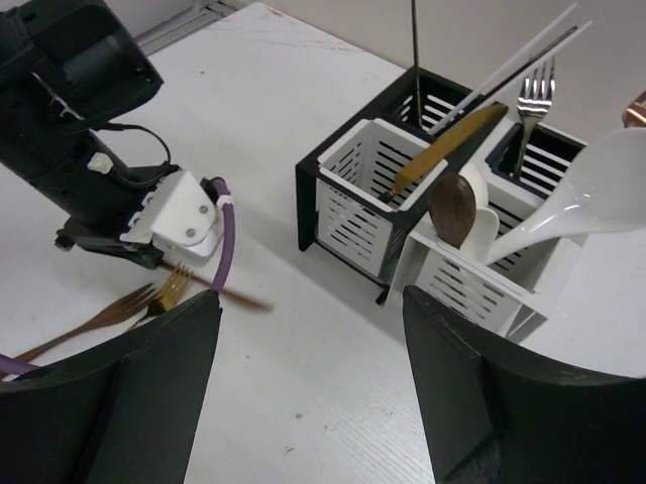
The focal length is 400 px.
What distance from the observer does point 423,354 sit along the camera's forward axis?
118 millimetres

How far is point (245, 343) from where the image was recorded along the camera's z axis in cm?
37.4

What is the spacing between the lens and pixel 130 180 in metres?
0.30

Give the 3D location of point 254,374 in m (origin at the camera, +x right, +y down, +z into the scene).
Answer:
(-0.063, 0.117, 0.359)

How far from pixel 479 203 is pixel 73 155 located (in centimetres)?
29.2

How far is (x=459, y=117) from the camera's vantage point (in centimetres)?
38.8

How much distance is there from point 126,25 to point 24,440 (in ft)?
2.81

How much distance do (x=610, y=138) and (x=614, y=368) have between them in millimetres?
236

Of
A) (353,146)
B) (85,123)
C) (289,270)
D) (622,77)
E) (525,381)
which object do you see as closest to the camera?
(525,381)

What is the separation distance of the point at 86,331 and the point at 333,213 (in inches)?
10.18

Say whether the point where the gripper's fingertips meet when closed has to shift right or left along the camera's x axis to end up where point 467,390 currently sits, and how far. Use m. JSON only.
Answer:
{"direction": "right", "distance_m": 0.035}

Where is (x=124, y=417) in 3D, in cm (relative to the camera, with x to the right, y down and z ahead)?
(-4.0, 3.5, 7.9)

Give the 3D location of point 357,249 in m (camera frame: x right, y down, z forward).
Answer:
(0.031, 0.004, 0.374)

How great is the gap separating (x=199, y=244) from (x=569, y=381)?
0.811 ft

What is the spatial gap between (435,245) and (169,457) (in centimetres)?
22.7

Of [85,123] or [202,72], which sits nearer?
[85,123]

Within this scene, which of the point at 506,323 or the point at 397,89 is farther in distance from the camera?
the point at 397,89

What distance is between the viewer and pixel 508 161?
1.264 feet

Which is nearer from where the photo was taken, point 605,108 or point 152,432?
point 152,432

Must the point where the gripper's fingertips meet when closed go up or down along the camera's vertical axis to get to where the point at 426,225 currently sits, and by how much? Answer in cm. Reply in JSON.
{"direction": "up", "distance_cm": 3.4}

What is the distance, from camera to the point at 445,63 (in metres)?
0.58

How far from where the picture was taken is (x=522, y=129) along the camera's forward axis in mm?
365

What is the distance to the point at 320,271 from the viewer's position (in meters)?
0.42

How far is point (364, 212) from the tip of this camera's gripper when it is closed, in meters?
0.18

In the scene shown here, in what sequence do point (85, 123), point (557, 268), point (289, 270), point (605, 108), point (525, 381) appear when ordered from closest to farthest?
1. point (525, 381)
2. point (85, 123)
3. point (557, 268)
4. point (289, 270)
5. point (605, 108)

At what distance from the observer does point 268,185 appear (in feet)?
1.58

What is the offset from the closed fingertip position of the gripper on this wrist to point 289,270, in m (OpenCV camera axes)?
(-0.032, 0.008, 0.269)
